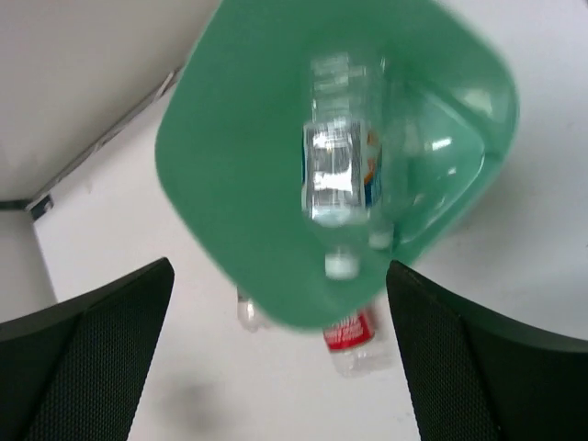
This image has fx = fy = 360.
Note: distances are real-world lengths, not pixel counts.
> How distant is pixel <116, 296> from pixel <163, 385>? Roughly is fine.
Around 28 inches
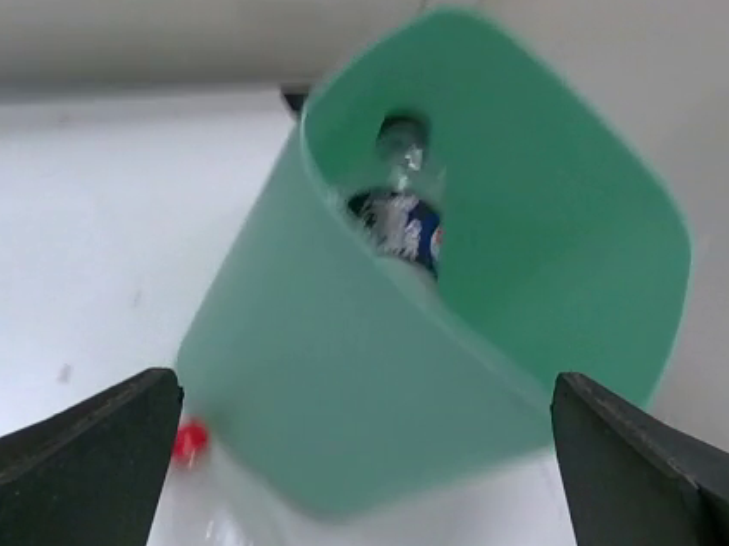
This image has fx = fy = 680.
> How distant is pixel <400, 307> from pixel <574, 467>? Roughly is fine.
Around 5 inches
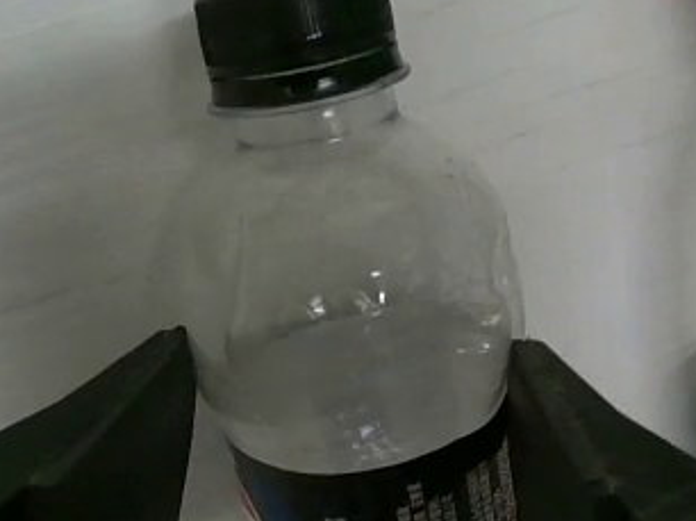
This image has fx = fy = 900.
> How distant is pixel <608, 133> from pixel <260, 130>? Roughly is fine.
Around 3 inches
